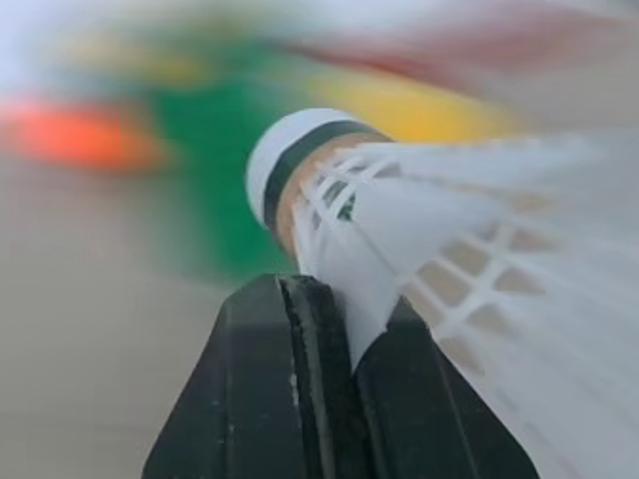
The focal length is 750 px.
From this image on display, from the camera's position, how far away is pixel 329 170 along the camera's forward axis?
10.6 centimetres

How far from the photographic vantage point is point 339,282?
8.4 cm

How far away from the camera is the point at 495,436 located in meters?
0.067

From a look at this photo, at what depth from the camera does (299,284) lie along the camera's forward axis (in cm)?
8.2

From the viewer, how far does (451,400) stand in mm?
68

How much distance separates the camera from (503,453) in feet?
0.216

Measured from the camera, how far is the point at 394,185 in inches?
3.79

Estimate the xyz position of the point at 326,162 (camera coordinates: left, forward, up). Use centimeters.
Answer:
(-0.1, 10.9, 1.1)

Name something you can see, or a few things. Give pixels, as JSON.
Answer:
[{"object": "shuttlecock", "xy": [527, 289]}]

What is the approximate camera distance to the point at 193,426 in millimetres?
66

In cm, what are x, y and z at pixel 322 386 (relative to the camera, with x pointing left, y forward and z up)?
(0.0, 6.8, -1.3)
